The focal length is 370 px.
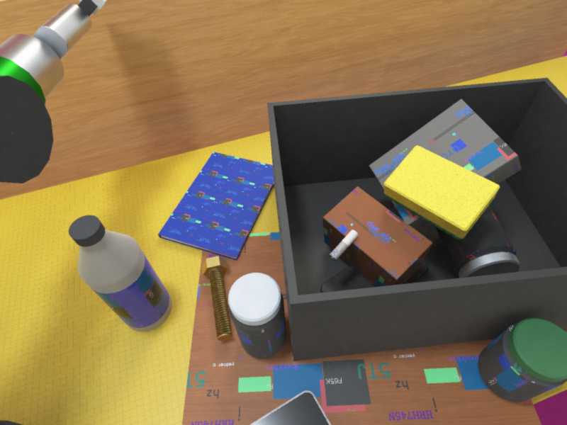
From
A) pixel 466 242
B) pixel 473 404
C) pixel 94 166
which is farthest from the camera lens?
pixel 94 166

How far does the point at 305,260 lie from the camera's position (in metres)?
0.553

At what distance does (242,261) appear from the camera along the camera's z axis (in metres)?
0.559

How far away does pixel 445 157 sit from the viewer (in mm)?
467

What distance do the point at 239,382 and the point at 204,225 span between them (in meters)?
0.242

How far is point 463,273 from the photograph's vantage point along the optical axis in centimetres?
48.1

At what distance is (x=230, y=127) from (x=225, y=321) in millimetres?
506

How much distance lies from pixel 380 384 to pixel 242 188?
36.5cm

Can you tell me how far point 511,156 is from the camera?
421mm

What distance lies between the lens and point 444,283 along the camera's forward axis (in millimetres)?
340

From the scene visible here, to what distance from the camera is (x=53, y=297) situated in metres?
0.537

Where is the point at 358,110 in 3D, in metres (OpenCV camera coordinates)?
(0.108, -0.147, 0.533)

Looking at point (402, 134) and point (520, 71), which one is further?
point (520, 71)

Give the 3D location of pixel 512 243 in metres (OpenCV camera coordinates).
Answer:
(0.343, 0.046, 0.557)

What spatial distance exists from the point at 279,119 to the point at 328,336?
0.302 meters

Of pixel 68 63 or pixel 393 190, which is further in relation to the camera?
pixel 68 63

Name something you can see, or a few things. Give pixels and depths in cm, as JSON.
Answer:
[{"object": "jar", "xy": [258, 314], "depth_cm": 37.8}, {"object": "sponge", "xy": [440, 192], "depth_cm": 42.7}, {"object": "battery", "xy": [344, 245], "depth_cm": 45.4}]

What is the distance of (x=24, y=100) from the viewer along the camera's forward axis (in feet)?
1.091
